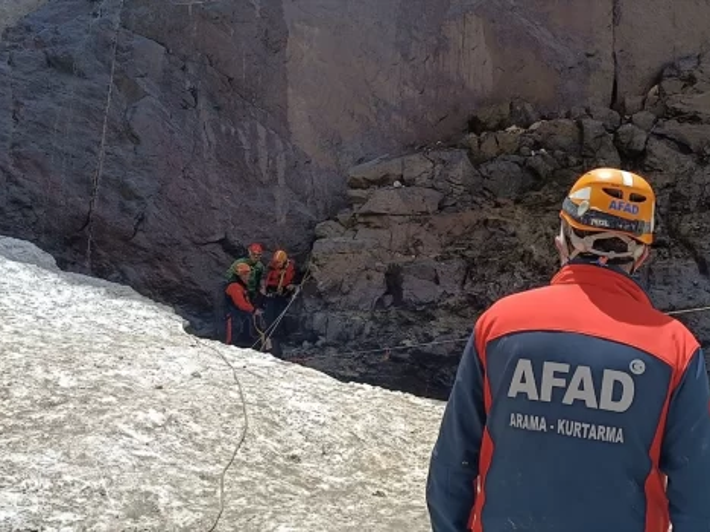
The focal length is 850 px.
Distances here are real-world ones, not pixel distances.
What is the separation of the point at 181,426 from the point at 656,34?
31.2ft

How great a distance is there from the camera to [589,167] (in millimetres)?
10930

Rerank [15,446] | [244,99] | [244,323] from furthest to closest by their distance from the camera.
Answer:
[244,99] > [244,323] > [15,446]

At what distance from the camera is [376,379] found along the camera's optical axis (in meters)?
9.84

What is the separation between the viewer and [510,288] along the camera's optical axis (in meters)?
10.3

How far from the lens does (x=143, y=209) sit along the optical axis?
36.2ft

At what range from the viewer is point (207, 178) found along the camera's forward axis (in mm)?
11307

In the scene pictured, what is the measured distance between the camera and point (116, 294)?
656 cm

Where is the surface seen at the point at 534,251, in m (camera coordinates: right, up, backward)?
(2.20, 0.18, -10.37)

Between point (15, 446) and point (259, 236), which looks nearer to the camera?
point (15, 446)

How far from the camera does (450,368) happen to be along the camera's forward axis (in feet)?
32.4

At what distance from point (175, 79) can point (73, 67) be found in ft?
4.42

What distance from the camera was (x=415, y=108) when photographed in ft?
38.2

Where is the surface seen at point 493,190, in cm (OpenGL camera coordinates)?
(179, 98, -1099)

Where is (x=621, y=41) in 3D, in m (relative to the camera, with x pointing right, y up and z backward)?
(3.50, 2.95, -11.16)

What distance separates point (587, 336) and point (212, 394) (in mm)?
2574

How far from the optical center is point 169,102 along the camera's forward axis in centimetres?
1130

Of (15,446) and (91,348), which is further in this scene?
(91,348)

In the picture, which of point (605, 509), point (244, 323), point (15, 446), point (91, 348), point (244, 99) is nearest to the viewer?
point (605, 509)

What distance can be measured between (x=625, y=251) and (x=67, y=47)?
10.9 metres

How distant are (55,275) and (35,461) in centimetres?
372

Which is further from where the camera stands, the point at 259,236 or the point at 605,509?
the point at 259,236

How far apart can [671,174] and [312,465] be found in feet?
27.3
